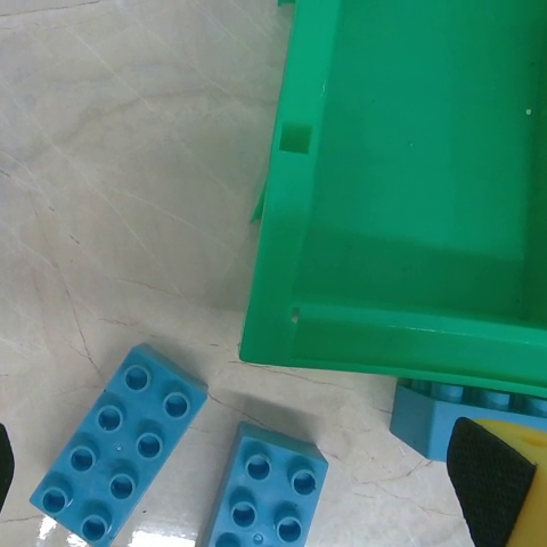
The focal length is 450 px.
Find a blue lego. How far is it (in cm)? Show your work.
Pixel: (109, 462)
Endpoints: (83, 420), (157, 470)
Apparent size = √((157 - 83)² + (470 - 420)²) = 89 px
Actual size ≈ 3.1 cm
Distance = focal length × actual size / apparent size = 450 × 3.1 / 89 = 15.7 cm
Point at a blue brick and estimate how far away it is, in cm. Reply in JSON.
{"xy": [426, 410], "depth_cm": 14.8}
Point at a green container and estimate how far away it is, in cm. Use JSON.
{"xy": [429, 250], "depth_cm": 17.6}
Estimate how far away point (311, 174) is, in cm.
9.9
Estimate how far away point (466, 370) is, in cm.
14.2
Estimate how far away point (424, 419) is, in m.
0.148
